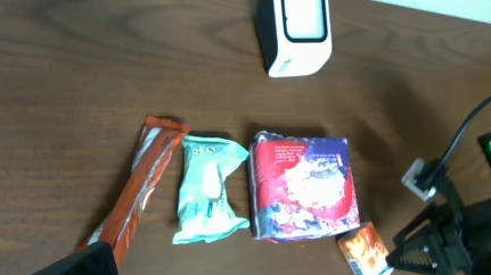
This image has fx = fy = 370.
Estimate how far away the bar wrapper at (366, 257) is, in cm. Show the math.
True size ≈ 5.4 cm
Opposite edges: (351, 266), (385, 247)
Apparent size = √((385 - 351)² + (266 - 247)²) = 39 px
Distance from the camera = focal length × true size / apparent size = 370 × 5.4 / 39 = 51.2 cm
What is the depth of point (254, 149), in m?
0.44
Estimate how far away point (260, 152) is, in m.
0.43
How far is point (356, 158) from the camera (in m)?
0.57
